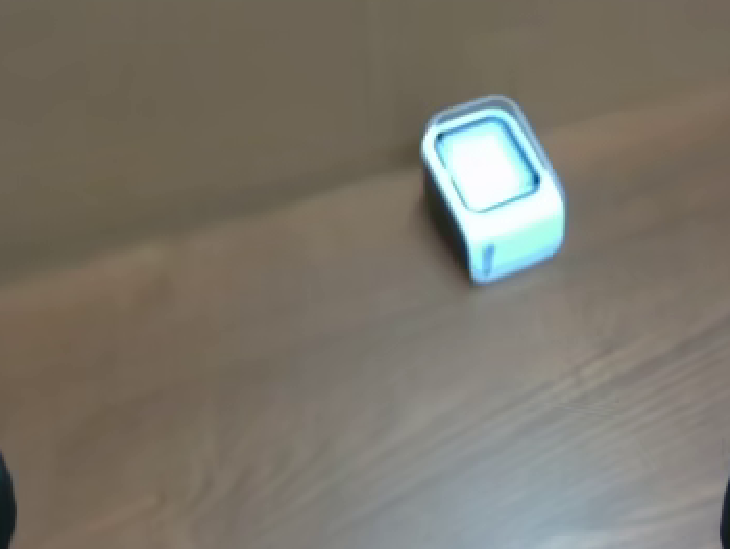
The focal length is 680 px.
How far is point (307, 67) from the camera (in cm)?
58.9
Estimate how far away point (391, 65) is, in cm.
61.1
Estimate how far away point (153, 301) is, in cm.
61.0
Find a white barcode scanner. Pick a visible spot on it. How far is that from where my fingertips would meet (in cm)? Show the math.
Where the fingertips would meet: pixel (350, 487), depth ≈ 9.5 cm
White barcode scanner: pixel (493, 184), depth ≈ 56.2 cm
Ahead = object depth - fingertip depth = 56.2 - 9.5 = 46.7 cm
Right of the fingertips ≈ 11.4 cm
Down from the fingertips ≈ -8.5 cm
Straight-line distance = √(ahead² + right² + down²) = √(46.7² + 11.4² + (-8.5)²) = 48.8 cm
